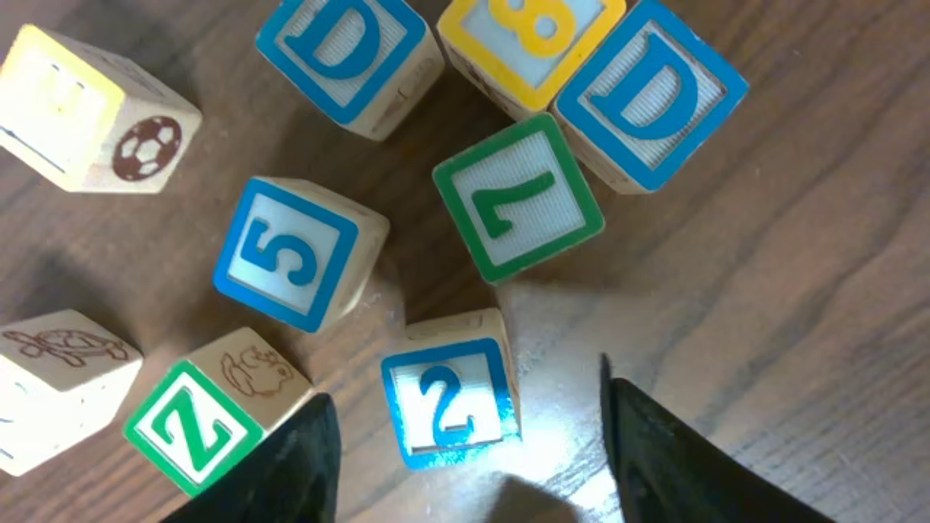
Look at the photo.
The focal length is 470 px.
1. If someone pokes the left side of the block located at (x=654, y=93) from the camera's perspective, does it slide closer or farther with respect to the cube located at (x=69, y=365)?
farther
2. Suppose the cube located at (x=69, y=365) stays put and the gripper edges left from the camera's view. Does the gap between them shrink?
yes
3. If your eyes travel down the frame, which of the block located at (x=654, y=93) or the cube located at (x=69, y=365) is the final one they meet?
the cube
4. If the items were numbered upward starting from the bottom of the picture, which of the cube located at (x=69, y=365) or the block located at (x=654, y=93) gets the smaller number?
the cube
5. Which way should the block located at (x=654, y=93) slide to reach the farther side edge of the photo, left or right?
left
